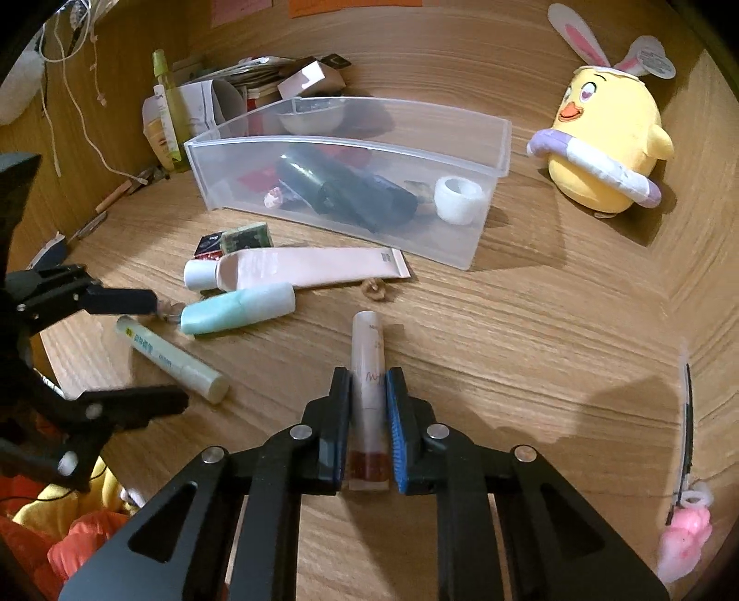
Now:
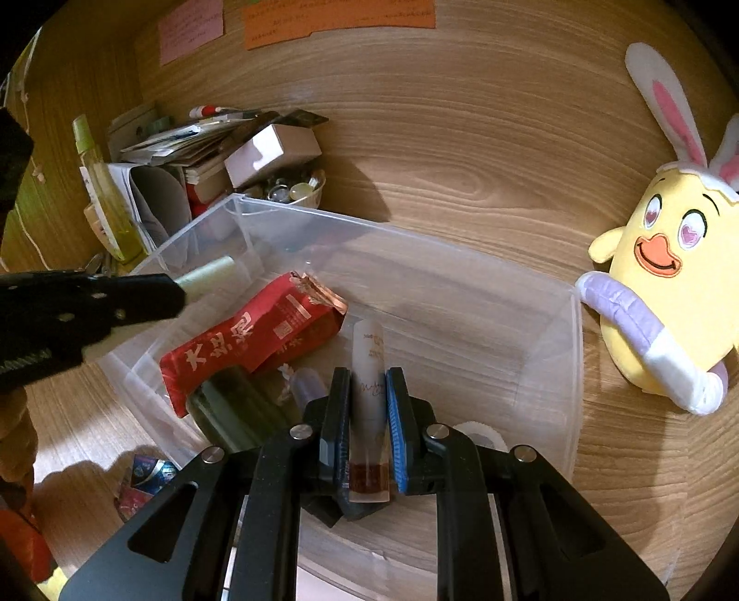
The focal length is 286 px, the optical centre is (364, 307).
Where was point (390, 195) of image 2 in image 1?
[396, 114]
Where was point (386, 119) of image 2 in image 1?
[393, 63]
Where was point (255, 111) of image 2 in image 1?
[297, 57]
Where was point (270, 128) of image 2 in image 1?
[315, 63]
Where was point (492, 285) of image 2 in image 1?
[463, 128]
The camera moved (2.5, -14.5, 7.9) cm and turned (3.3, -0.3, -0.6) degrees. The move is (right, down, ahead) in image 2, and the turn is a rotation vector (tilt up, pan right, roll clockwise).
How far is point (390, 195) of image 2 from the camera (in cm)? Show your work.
Match in image 1: (396, 114)
Lens distortion: too large to triangulate
Depth by eye ≈ 28.6 cm
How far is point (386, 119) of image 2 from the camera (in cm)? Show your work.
Match in image 1: (393, 63)
Lens distortion: too large to triangulate
Depth by eye ≈ 22.9 cm
